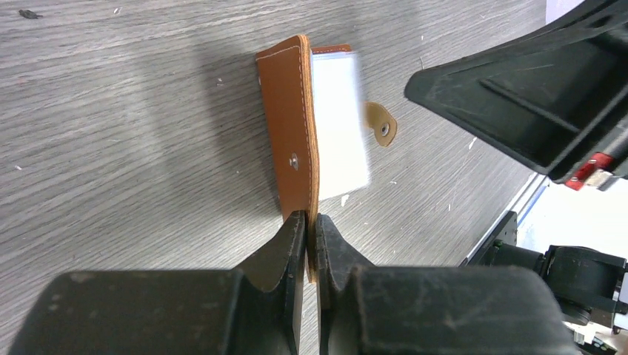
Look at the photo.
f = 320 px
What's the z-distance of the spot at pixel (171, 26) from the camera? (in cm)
15.6
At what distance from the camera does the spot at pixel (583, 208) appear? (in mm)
634
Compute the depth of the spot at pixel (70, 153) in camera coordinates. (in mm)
137
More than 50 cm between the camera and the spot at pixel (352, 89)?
no
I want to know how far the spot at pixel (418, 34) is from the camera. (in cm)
29.2
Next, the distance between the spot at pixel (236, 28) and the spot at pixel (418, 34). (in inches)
7.4
